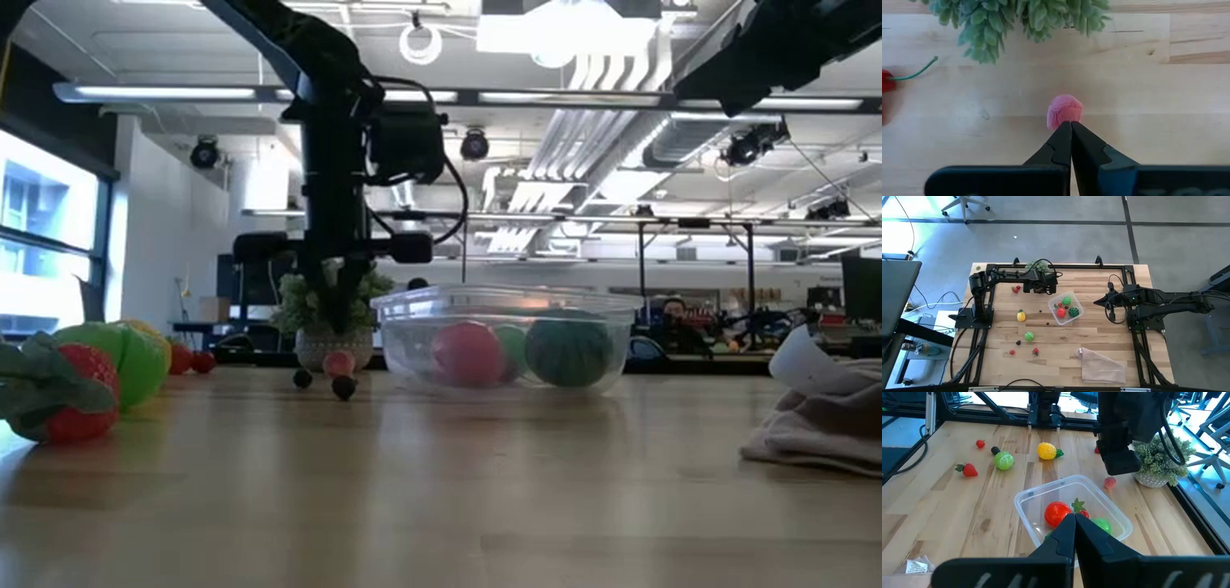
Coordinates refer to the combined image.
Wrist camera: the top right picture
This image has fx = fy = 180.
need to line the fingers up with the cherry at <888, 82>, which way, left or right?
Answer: left
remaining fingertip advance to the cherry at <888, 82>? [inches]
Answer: 1.9
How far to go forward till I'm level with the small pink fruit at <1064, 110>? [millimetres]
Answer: 30
